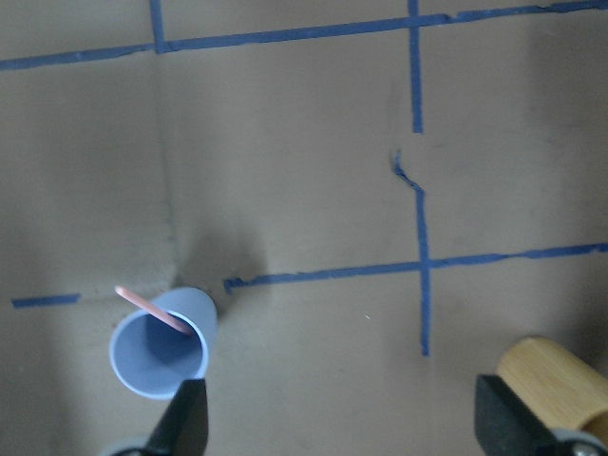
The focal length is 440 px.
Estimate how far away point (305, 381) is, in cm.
46.9
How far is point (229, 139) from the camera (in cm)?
42.9
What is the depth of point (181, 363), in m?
0.411
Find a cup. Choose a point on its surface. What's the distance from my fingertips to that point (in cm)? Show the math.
Where the fingertips would meet: pixel (339, 390), depth ≈ 16.0 cm
Cup: pixel (153, 356), depth ≈ 40.1 cm
Ahead = object depth - fingertip depth = 40.1 - 16.0 = 24.1 cm
Right of the fingertips ≈ -15.4 cm
Down from the fingertips ≈ 6.0 cm
Distance = √(ahead² + right² + down²) = √(24.1² + (-15.4)² + 6.0²) = 29.2 cm
